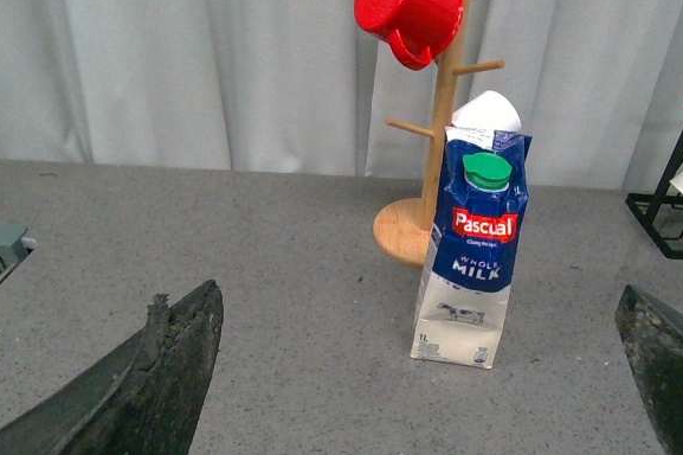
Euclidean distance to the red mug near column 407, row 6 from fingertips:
327 mm
